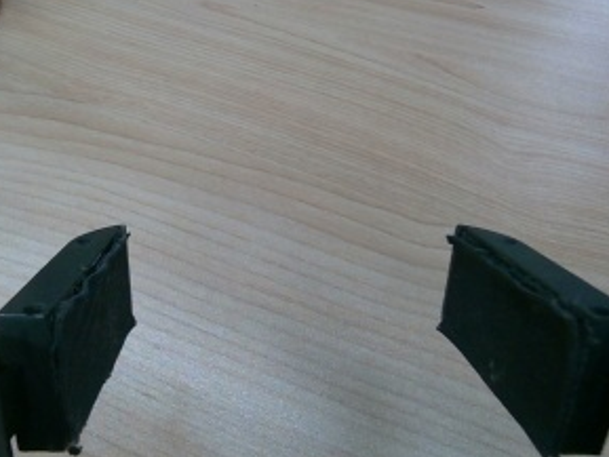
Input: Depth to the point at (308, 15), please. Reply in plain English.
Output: In this image, the depth of the point at (308, 15) is roughly 0.242 m.
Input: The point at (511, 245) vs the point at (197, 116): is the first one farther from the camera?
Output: no
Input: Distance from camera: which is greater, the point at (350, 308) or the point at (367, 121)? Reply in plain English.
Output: Of the pair the point at (350, 308) and the point at (367, 121), the one farther out is the point at (367, 121).
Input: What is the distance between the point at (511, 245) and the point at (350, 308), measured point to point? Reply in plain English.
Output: Straight-line distance, the point at (511, 245) to the point at (350, 308): 0.072 m.
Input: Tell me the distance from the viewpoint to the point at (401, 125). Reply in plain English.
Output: Measured from the camera, the point at (401, 125) is 0.202 m away.
